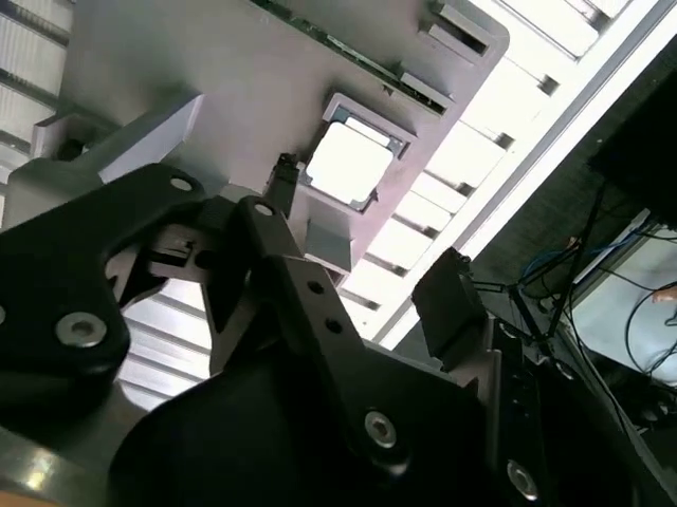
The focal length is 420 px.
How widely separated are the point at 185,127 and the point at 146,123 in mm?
61

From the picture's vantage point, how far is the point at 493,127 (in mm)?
266

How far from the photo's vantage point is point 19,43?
0.789ft

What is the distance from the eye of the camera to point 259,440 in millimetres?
61

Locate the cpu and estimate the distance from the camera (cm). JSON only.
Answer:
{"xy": [349, 161], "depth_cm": 25.5}

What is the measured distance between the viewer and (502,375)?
9.0 cm

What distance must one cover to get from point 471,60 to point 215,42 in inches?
5.52

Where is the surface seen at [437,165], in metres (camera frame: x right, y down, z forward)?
(0.067, -0.057, 0.279)

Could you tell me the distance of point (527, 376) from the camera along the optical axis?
3.72 inches

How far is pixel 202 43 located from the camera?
0.768 feet

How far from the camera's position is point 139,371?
391mm

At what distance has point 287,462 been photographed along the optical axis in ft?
0.196

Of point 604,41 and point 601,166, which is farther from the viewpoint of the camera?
point 601,166

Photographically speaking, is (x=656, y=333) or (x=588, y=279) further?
(x=656, y=333)

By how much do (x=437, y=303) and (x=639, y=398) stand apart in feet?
6.189

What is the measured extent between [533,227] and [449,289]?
4.081 ft

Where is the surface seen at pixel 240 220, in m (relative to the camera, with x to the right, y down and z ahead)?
(-0.024, -0.008, 0.104)

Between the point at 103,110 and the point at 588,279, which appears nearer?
the point at 103,110
